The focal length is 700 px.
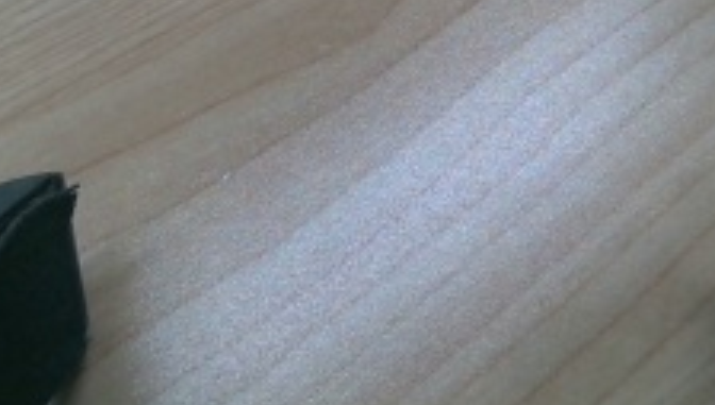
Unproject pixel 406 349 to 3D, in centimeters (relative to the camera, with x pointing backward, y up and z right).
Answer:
(-9.5, -2.0, 0.7)

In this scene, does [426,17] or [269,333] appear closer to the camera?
[269,333]

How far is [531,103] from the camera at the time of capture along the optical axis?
0.111m

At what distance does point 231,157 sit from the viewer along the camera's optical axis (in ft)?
0.352

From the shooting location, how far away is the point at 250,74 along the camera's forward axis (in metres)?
0.113

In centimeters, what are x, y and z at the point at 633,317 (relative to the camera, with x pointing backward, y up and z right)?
(-9.7, -1.6, 3.9)

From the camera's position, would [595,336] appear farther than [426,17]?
No

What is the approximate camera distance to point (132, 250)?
10.1cm

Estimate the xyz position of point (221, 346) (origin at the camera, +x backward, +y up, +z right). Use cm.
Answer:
(-9.6, -2.0, -1.9)

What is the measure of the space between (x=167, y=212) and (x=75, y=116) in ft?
0.076

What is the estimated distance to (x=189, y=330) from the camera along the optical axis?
97 mm

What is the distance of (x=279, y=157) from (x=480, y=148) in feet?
0.102

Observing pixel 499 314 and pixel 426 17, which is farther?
pixel 426 17

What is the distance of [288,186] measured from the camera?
10.5cm

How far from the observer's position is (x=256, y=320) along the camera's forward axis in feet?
0.319

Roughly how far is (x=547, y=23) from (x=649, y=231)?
0.039 m

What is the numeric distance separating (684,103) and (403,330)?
0.195 feet

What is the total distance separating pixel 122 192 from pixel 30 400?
3.7cm

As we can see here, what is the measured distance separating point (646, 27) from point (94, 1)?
0.309 ft

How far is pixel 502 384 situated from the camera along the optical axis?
0.307 feet

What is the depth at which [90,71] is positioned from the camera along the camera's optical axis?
0.372ft
